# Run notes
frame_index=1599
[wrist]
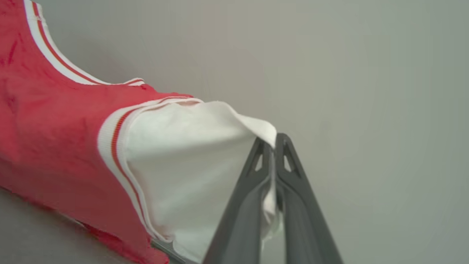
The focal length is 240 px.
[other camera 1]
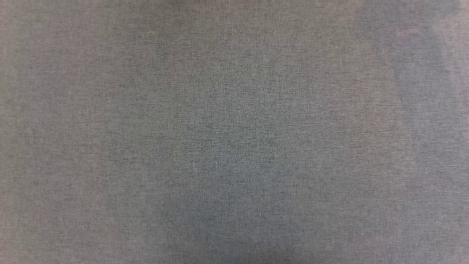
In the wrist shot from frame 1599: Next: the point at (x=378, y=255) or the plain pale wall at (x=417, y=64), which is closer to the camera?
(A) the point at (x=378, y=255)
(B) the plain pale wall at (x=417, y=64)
B
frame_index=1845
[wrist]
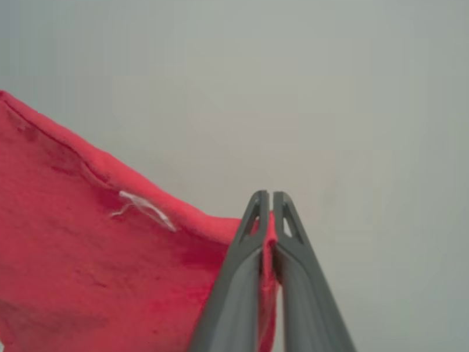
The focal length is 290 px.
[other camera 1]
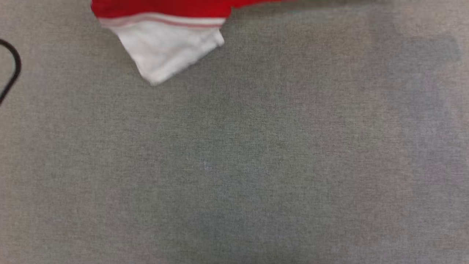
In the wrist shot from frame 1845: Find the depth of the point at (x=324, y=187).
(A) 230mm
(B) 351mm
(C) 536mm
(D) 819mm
B
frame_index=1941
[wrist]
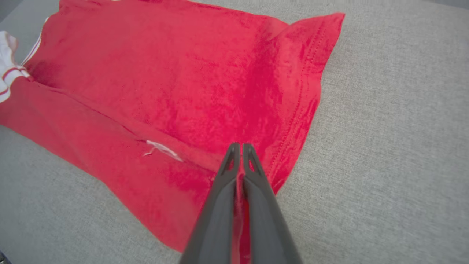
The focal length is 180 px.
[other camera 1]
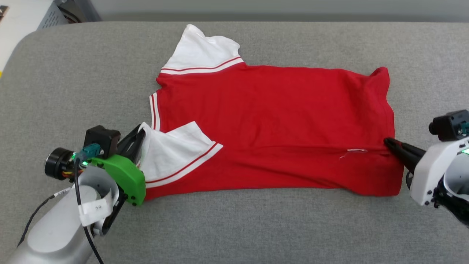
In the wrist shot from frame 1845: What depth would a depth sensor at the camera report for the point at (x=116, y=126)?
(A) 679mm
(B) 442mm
B
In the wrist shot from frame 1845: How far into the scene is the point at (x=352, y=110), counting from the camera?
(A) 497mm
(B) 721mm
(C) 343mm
C
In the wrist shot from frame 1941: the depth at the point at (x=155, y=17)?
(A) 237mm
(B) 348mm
A
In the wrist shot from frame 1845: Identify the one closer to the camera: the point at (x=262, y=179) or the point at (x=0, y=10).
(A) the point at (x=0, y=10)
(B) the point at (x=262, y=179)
B
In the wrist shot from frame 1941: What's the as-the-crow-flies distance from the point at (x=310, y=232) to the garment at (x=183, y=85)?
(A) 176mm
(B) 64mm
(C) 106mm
A
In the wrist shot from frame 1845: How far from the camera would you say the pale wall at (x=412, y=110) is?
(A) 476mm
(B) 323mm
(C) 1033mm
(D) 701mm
B
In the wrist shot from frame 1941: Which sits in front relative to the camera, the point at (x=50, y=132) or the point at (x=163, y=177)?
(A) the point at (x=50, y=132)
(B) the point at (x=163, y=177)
B
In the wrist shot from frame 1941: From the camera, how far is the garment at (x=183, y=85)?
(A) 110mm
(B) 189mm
B
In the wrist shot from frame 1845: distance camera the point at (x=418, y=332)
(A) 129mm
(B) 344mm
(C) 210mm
B
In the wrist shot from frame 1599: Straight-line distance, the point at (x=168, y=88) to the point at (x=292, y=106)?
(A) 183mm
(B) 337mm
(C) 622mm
A
